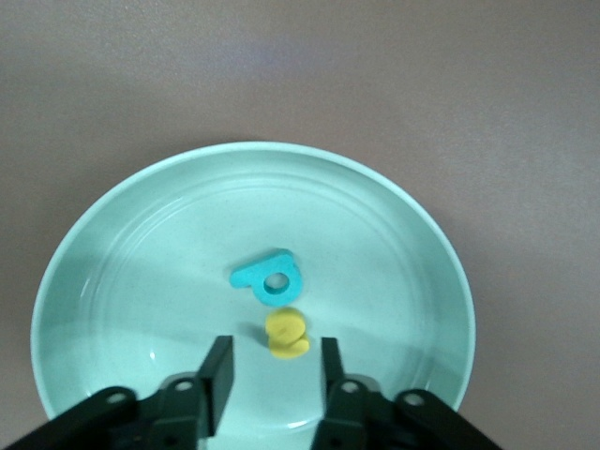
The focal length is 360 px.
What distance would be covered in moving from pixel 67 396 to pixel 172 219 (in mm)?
97

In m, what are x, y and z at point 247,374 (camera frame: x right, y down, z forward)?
(-0.029, 0.076, 0.186)

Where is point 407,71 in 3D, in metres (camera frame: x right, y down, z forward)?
(0.047, -0.070, 0.162)

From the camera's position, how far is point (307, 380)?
19.0 centimetres

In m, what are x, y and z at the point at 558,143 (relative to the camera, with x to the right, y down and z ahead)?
(0.124, -0.040, 0.174)

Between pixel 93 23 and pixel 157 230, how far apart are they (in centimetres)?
9.0

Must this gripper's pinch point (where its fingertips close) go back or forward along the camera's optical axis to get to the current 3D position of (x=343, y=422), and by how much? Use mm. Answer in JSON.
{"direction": "back", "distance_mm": 70}

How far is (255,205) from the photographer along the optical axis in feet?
0.539

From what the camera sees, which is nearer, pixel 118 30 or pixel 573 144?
pixel 118 30

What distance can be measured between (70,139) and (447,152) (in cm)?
17.3

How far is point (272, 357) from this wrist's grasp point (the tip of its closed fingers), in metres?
0.023

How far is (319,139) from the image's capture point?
167mm

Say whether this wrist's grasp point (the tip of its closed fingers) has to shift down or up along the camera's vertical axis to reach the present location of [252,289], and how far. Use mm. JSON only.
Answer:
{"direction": "up", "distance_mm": 30}

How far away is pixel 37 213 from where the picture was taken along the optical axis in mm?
167

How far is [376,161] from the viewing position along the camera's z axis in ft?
0.561

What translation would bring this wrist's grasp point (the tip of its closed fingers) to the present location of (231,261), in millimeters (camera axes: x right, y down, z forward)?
(-23, -43, 7)

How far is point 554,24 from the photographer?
161 millimetres

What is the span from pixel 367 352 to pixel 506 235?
9.3cm

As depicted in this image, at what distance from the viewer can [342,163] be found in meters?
0.143

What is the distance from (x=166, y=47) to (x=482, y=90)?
0.466 feet

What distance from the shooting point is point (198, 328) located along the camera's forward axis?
17.8 centimetres

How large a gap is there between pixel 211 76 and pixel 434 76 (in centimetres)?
10.0

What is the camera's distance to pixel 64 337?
162 millimetres

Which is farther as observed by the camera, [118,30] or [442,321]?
[442,321]

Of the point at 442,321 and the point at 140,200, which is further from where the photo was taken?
the point at 442,321
